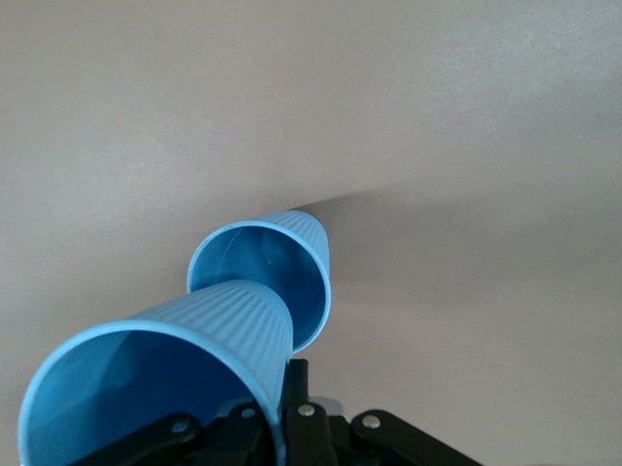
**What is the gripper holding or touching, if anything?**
The nearer blue cup

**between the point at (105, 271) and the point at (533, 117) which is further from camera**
the point at (105, 271)

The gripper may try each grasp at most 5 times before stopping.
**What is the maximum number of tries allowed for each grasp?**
Each grasp may be tried at most 5 times.

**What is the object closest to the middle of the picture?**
It is a light blue cup with ridged sides.

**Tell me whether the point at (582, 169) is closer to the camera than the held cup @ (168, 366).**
no

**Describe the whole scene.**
Two light blue ridged cups are seen against a plain greyish-beige surface, with one nearer the camera than the other. Black gripper parts with metal screws are at the bottom, and a soft shadow falls to the right of the farther cup.

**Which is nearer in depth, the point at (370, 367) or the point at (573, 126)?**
the point at (573, 126)

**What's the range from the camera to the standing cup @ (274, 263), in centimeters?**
~30.4 cm

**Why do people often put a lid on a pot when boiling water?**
A lid keeps heat in, so the water boils sooner.

